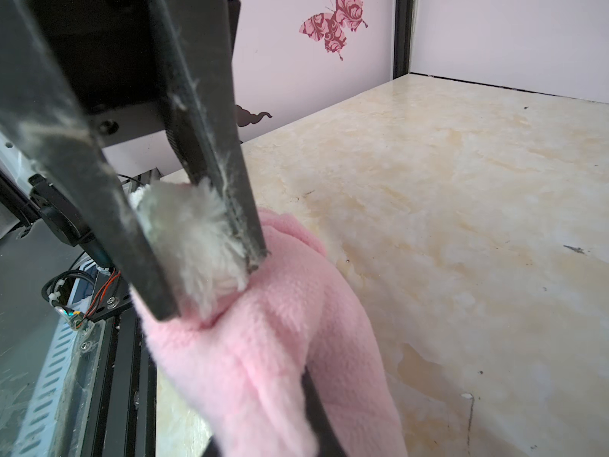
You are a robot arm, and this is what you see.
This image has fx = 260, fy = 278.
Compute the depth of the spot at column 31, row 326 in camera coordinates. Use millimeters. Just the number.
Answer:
304
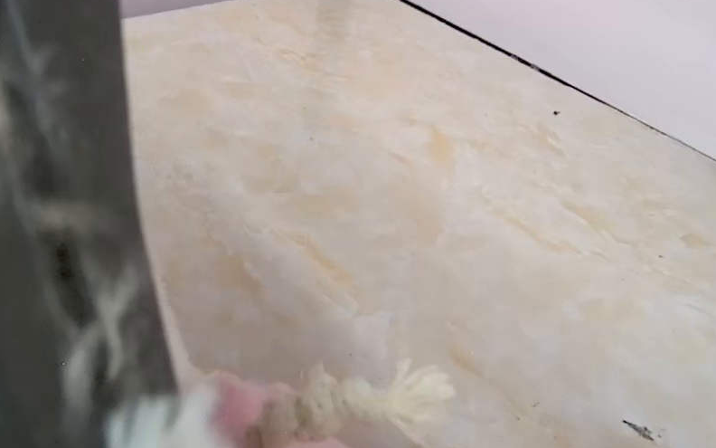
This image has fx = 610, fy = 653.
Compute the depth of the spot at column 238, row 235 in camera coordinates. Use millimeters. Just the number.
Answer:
377
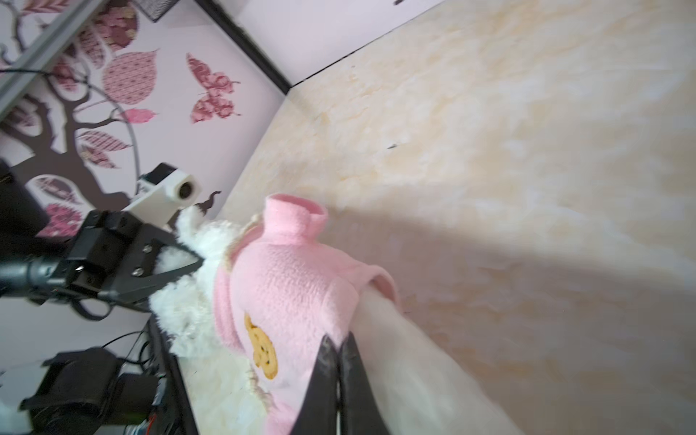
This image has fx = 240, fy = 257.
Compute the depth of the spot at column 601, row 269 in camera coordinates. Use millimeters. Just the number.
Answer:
146
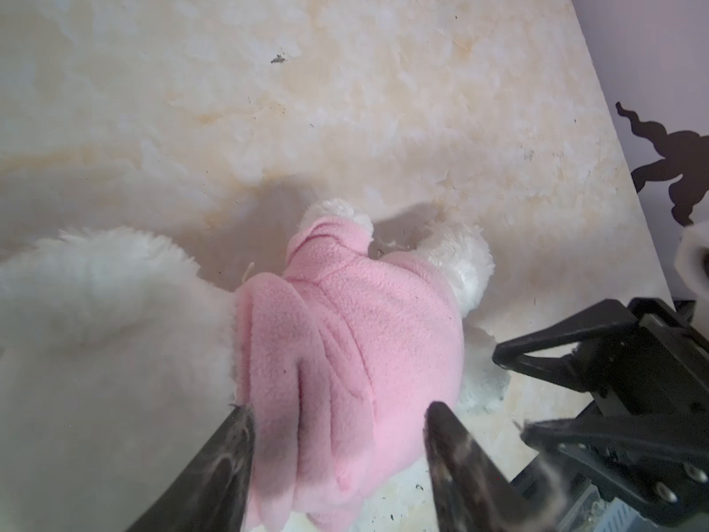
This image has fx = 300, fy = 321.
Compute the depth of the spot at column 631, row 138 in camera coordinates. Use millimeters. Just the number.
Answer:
564
